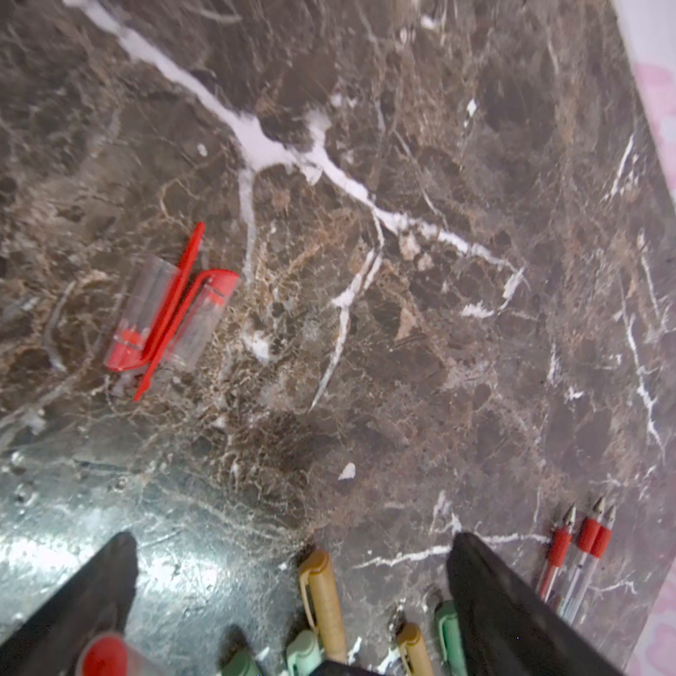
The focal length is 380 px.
the red pen at (562, 536) lateral offset from the fingertips = 232 mm to the right.
jaw tips to the red pen at (562, 536) forward along the gripper's axis = 155 mm.
